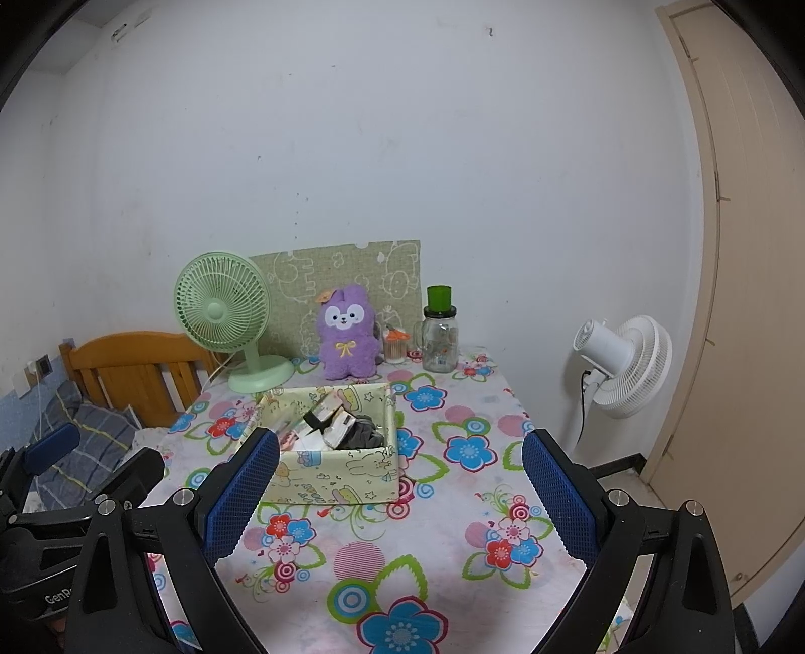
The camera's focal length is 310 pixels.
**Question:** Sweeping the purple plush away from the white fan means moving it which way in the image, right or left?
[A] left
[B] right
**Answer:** [A]

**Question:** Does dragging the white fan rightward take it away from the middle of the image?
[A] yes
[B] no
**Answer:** [A]

